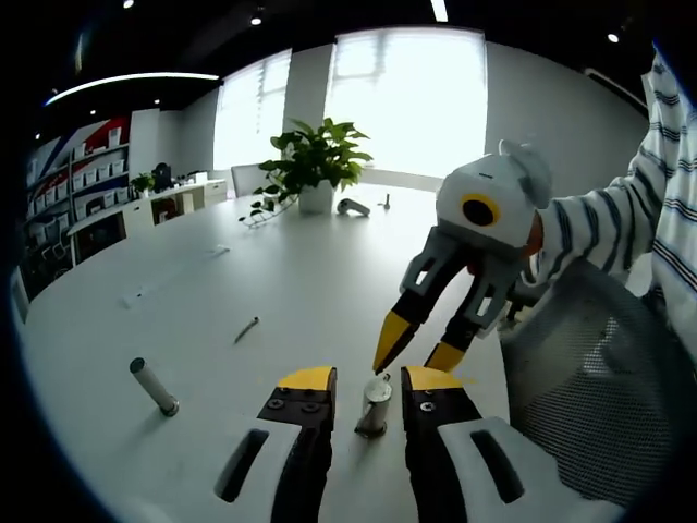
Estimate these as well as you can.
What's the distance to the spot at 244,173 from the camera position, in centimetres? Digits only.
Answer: 138.4
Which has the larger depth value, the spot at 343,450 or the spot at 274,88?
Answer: spot at 274,88
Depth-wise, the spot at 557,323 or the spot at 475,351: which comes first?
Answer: spot at 557,323
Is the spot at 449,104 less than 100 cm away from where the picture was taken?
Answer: no
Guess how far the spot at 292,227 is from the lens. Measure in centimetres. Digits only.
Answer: 65.9
